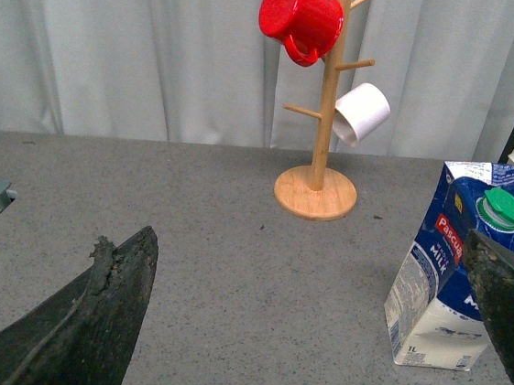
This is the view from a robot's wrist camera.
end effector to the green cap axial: 132 mm
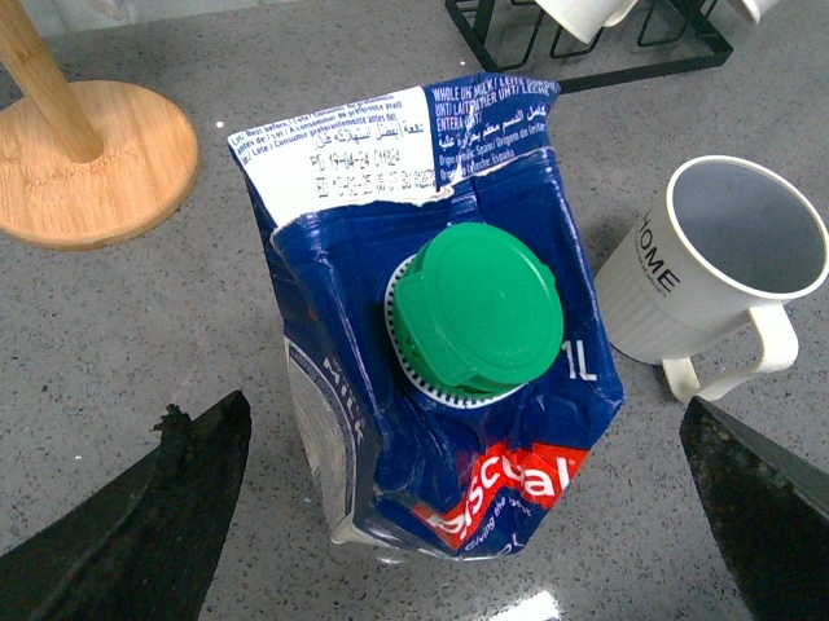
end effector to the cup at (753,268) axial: 180 mm
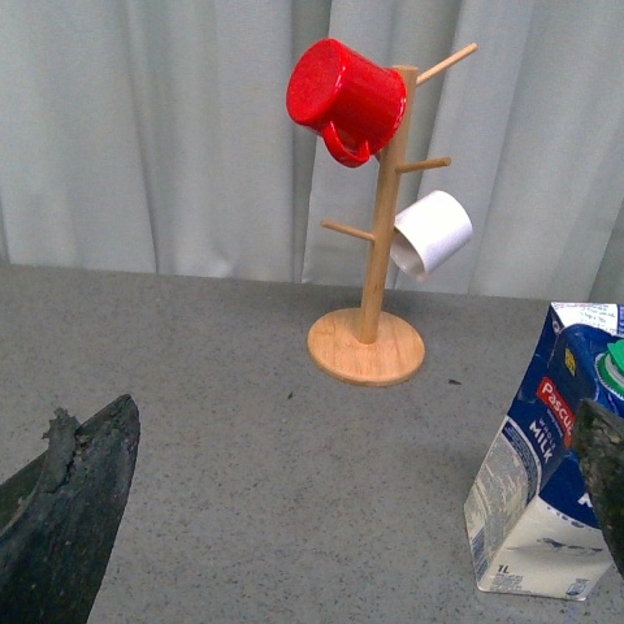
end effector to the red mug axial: 332 mm
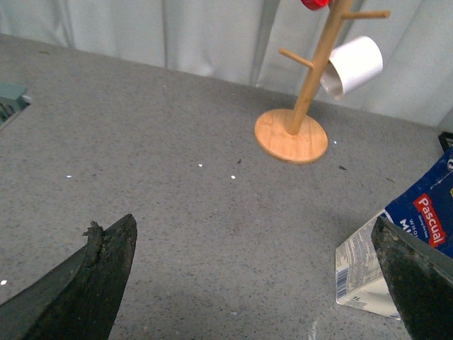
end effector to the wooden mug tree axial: 381 mm
